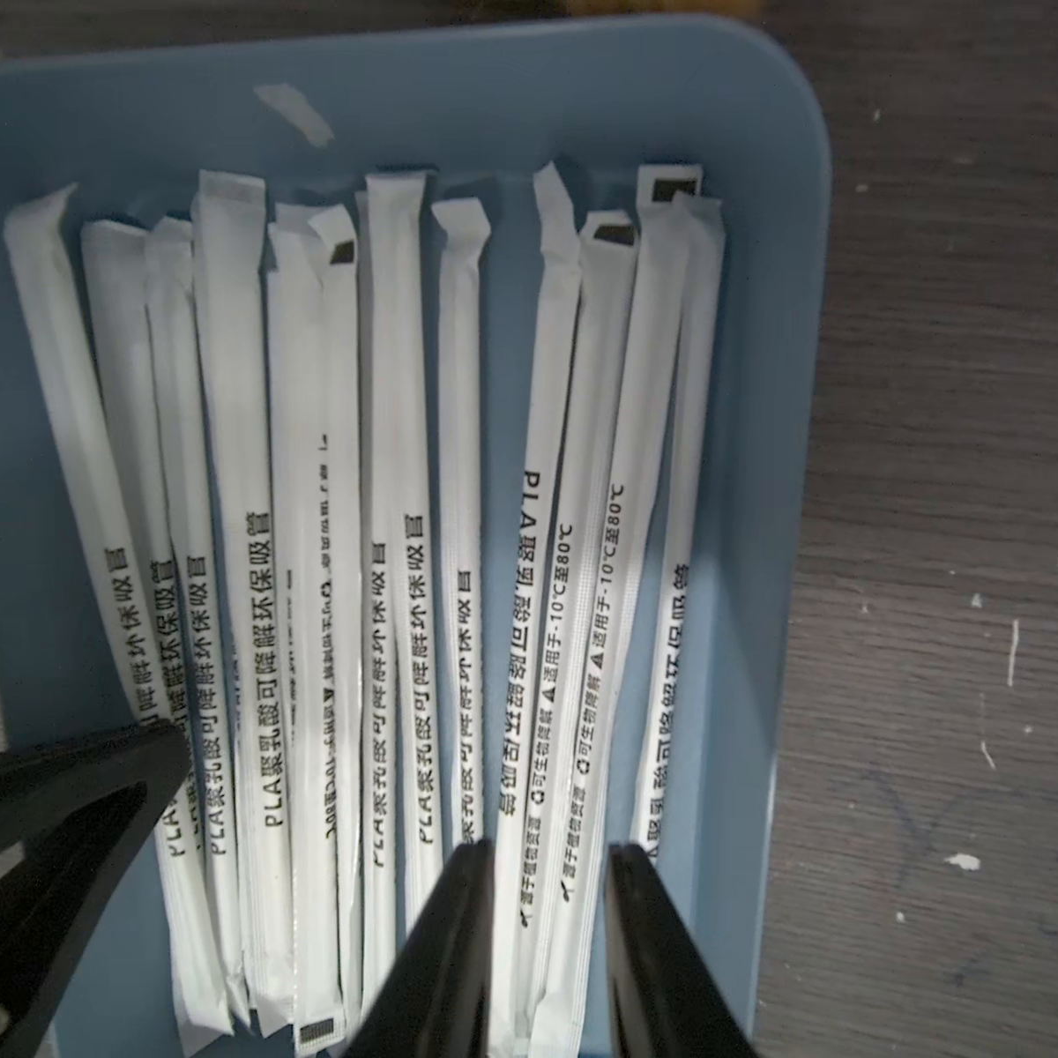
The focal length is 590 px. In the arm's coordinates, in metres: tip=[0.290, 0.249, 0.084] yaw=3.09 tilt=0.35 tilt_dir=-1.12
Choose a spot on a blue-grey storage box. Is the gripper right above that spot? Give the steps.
Blue-grey storage box: at (605, 93)
Where the gripper would land: (612, 695)
Error right in the picture ≈ -0.001 m
Error up in the picture ≈ 0.125 m
Picture right, in the arm's axes = (cos(yaw), sin(yaw)) = (cos(3.09), sin(3.09)) = (-0.999, 0.052)
Picture up, in the arm's axes = (-sin(yaw), cos(yaw)) = (-0.052, -0.999)
Move = error right · picture right + error up · picture up = -0.001 · (-0.999, 0.052) + 0.125 · (-0.052, -0.999) = (-0.006, -0.125) m
Target = tip + move = (0.290, 0.249) + (-0.006, -0.125) = (0.284, 0.124) m
Distance to move = √((-0.006)² + (-0.125)²) = 0.125 m
Lined up (within 0.02 m)? 0.125 ≥ 0.02, so no
